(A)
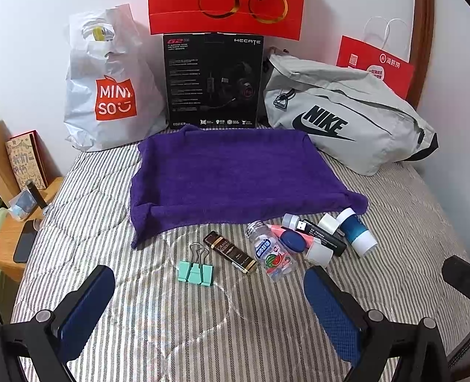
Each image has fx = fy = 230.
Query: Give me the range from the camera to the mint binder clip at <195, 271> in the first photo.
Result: around 10.4 inches
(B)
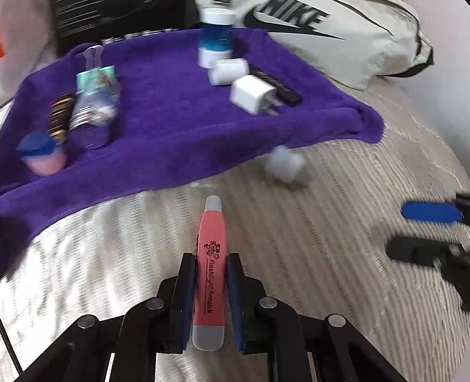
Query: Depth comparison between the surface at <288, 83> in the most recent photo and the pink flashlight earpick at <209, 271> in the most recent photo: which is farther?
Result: the surface at <288, 83> in the most recent photo
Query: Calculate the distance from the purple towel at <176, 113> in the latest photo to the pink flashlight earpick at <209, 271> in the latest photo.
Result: around 5.5 inches
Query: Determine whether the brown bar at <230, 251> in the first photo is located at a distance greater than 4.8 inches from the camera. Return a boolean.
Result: true
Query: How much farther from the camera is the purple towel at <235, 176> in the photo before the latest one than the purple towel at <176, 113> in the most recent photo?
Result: 8.3 inches
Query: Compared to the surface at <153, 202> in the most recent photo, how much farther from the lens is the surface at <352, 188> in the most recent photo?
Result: around 1.4 inches
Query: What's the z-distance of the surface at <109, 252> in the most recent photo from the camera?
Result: around 4.7 inches
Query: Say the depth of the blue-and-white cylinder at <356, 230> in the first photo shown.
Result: around 11.8 inches
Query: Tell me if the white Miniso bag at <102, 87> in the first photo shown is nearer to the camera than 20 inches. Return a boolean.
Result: true
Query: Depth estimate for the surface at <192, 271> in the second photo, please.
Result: around 3.9 inches
